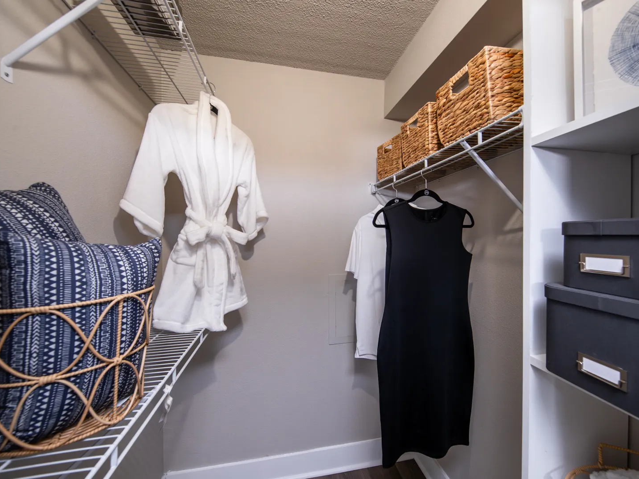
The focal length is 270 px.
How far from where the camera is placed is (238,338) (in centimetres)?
162

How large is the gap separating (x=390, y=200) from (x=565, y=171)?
3.47 ft

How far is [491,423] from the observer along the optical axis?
111cm

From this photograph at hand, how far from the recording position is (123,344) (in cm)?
56

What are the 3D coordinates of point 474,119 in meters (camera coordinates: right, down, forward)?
(0.51, -0.39, 0.82)

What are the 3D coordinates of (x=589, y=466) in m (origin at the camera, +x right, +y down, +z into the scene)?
(0.65, 0.54, 0.58)

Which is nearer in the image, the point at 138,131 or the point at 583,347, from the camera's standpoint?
the point at 583,347

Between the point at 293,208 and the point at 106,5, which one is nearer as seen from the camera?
the point at 106,5

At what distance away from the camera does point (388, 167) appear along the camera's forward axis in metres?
1.50

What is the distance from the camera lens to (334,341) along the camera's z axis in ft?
5.51

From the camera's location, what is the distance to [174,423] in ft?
5.22

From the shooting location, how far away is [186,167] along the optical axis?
3.54 feet

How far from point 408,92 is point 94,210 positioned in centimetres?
150

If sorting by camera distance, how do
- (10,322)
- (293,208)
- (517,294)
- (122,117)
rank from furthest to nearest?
(293,208) > (122,117) > (517,294) > (10,322)

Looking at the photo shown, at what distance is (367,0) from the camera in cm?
112

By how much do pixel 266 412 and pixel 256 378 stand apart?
216 millimetres

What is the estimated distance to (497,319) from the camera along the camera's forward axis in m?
1.09

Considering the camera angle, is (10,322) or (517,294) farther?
(517,294)

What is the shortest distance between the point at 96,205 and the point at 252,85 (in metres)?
1.08

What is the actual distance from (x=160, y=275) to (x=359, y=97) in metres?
1.57

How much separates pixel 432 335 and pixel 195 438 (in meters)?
1.46

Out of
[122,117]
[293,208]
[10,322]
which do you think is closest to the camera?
[10,322]

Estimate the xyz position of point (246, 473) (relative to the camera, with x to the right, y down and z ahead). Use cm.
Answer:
(-40, 134, 159)
